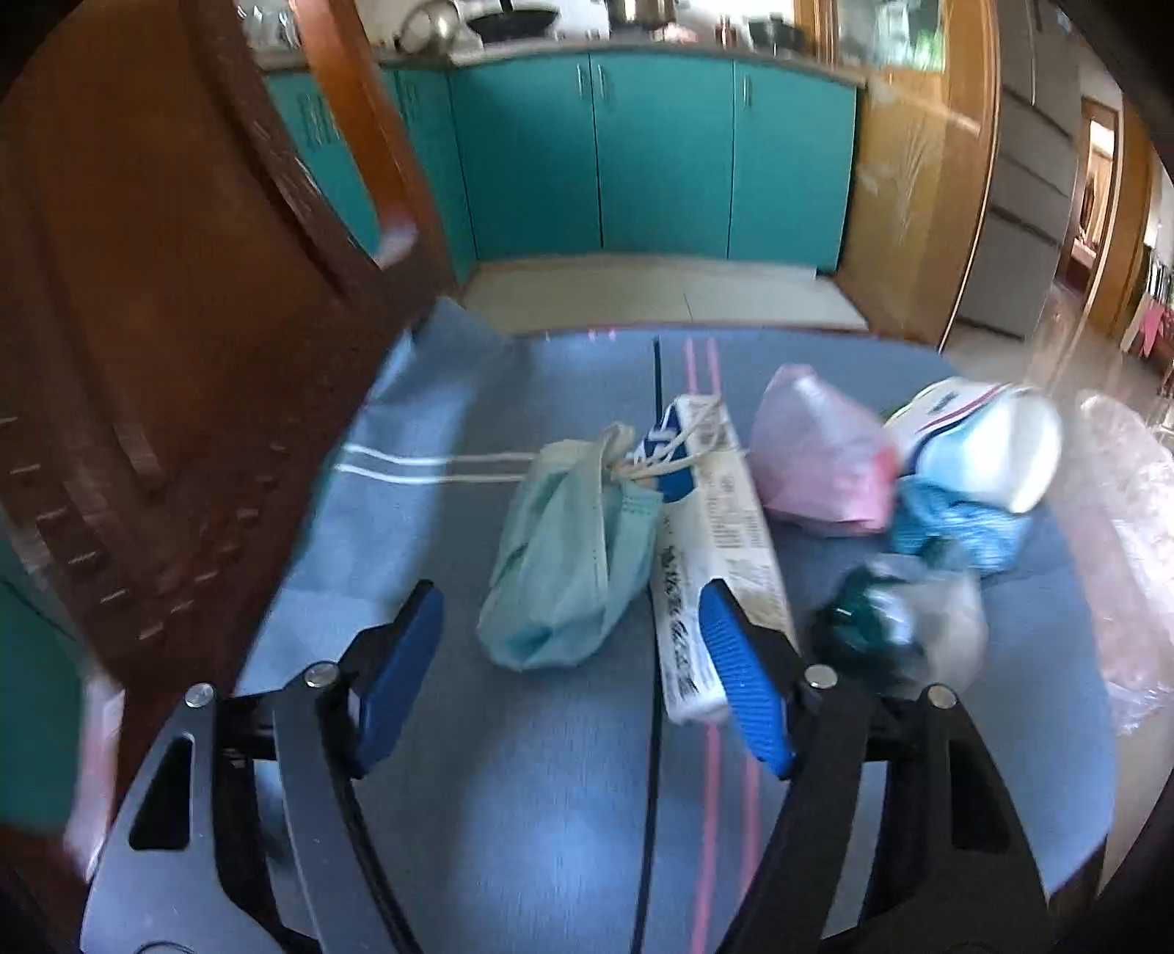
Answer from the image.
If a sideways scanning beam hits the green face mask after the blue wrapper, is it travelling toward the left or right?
left
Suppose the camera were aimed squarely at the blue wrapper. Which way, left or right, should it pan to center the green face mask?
left
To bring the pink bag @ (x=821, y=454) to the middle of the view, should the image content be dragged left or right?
left
